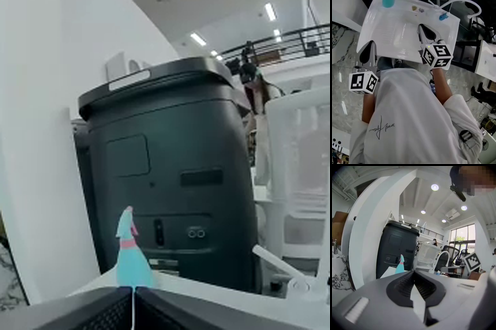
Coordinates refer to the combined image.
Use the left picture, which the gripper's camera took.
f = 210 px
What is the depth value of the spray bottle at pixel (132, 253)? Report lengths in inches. Maybe 14.9 in.
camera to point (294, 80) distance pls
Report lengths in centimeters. About 456.4 cm from the camera.
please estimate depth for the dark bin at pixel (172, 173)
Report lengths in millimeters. Depth: 594 mm.
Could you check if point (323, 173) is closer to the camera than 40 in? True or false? true
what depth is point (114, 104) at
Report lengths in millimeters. Its depth is about 640 mm.
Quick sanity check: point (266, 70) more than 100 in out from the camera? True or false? true
